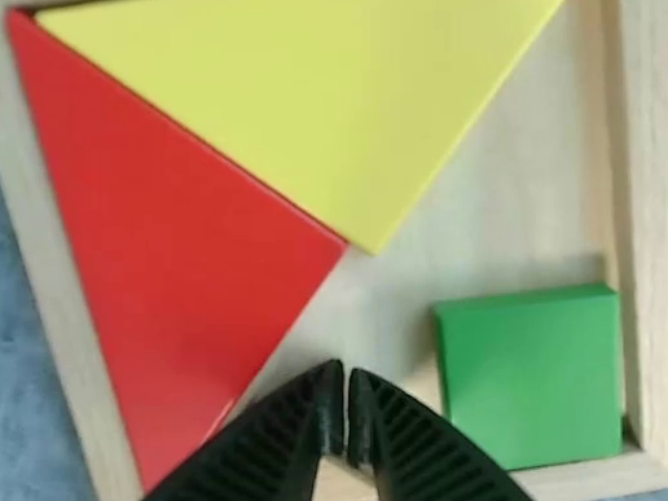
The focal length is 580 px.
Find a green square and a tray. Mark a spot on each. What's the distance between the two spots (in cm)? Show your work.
Green square: pixel (531, 372), depth ~ 11.4 cm
Tray: pixel (651, 220), depth ~ 11.0 cm
Offset across the image ~ 3.6 cm
Depth offset = 11.4 - 11.0 = 0.4 cm
Total distance = sqrt(offset across the image**2 + depth offset**2) = sqrt(3.6**2 + 0.4**2) = 3.6 cm
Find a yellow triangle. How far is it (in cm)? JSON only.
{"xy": [332, 77], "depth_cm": 10.0}
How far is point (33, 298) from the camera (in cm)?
11.5
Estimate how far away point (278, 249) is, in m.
0.106
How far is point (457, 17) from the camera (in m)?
0.099
